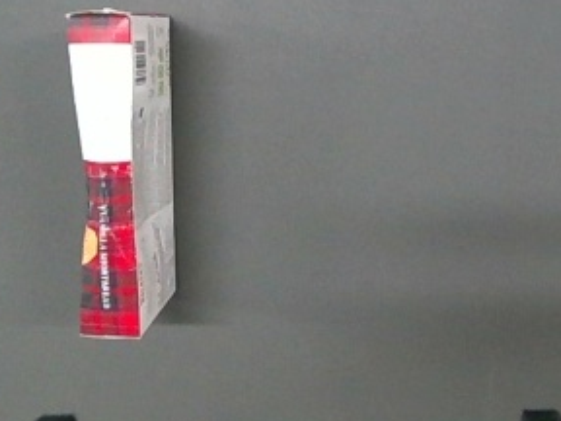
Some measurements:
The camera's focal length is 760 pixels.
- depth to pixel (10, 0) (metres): 0.535
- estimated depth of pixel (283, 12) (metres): 0.522
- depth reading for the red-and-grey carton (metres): 0.461
